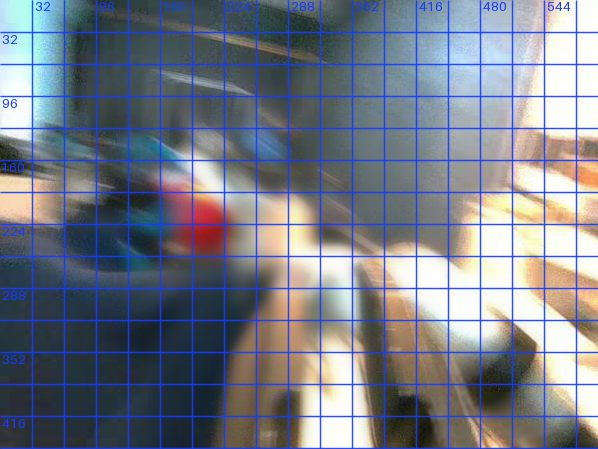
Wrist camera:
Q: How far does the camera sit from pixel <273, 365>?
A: The camera is 70 mm from pixel <273, 365>.
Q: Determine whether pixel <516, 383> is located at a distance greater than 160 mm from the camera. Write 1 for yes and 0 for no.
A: 1
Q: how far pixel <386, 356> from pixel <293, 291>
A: I'd say 25 mm.
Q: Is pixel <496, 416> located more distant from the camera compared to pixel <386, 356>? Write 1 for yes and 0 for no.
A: 1
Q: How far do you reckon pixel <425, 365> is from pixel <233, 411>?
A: Estimated: 35 mm.
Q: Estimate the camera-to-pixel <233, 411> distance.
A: Somewhere near 65 mm.
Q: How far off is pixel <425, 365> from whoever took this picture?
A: Approximately 71 mm.
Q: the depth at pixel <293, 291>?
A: 89 mm or so.
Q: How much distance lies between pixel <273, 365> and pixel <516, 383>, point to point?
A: About 239 mm, straight-line.
